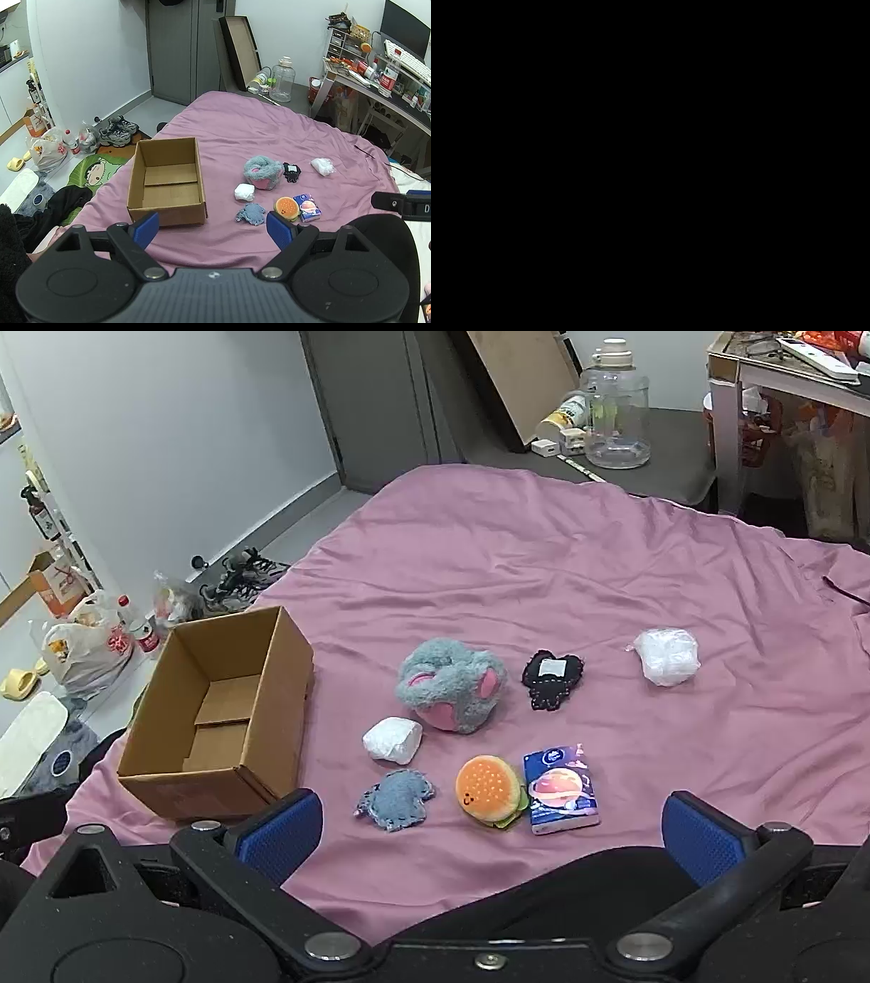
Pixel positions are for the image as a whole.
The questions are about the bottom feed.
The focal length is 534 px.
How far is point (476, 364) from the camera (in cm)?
84.5
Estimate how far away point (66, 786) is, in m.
1.001
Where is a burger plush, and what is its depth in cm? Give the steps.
Pixel: (489, 790)
Opposite edges: (458, 771), (522, 811)
Size in the image = sqrt((522 - 458)^2 + (811 - 771)^2) = 75 px
Real size ≈ 6.0 cm
Depth = focal length * real size / size in the image = 534 * 6.0 / 75 = 42.7 cm
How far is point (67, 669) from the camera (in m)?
1.156
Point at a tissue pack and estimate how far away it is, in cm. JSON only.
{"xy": [560, 788], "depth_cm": 39.6}
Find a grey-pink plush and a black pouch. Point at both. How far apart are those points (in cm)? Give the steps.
Grey-pink plush: pixel (453, 691), depth ≈ 44.2 cm
Black pouch: pixel (552, 677), depth ≈ 48.6 cm
Difference in the image plane ≈ 8.9 cm
Depth difference = 48.6 - 44.2 = 4.4 cm
Distance = sqrt(difference in the image plane^2 + depth difference^2) = sqrt(8.9^2 + 4.4^2) = 9.9 cm
